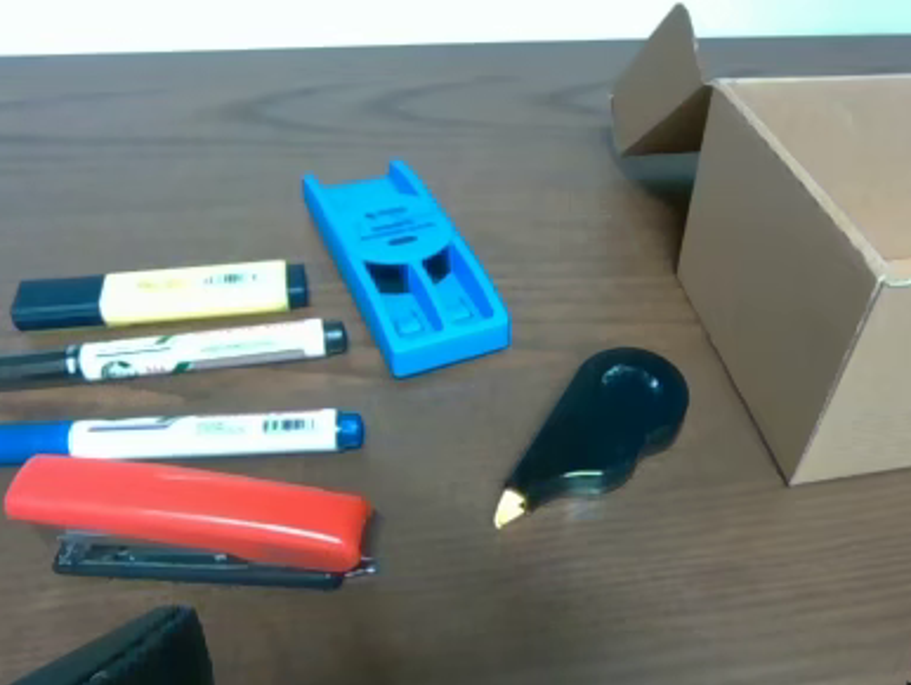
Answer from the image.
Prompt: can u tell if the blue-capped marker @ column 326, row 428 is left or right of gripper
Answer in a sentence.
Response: The answer is left.

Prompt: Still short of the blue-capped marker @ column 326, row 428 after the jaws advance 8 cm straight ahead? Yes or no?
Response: yes

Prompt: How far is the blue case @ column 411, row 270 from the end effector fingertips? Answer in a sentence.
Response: It measures 26 cm.

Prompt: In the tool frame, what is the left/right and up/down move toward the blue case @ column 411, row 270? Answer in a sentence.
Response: Move the gripper 6 cm to the left and 3 cm down.

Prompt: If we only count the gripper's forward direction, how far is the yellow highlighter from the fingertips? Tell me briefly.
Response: 23 cm ahead.

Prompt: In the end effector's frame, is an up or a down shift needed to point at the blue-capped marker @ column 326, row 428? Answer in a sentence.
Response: Go down.

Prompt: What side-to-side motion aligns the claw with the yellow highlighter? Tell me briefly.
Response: About 18 cm to the left.

